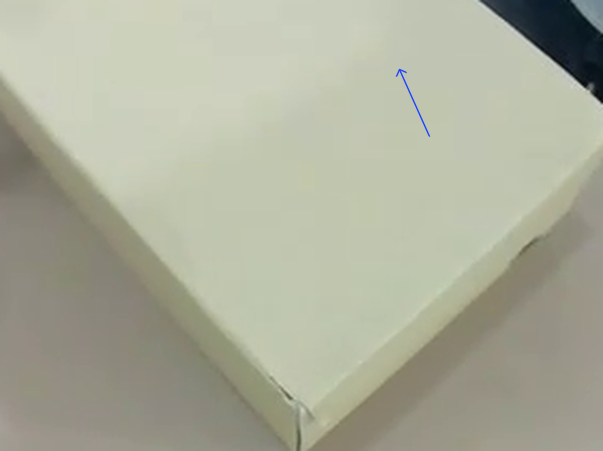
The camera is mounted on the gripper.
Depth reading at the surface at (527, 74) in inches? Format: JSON {"estimate_in": 14.8}
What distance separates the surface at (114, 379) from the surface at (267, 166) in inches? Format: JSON {"estimate_in": 6.6}
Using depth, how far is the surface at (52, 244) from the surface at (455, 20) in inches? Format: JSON {"estimate_in": 10.8}
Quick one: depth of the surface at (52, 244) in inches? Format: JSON {"estimate_in": 18.5}
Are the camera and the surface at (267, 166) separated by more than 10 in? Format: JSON {"estimate": true}
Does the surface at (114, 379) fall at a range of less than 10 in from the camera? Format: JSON {"estimate": false}
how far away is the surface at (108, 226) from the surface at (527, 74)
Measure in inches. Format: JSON {"estimate_in": 9.3}
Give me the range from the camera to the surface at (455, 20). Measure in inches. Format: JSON {"estimate_in": 15.4}
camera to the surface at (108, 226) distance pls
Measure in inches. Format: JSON {"estimate_in": 16.5}
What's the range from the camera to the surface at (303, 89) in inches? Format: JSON {"estimate_in": 14.7}
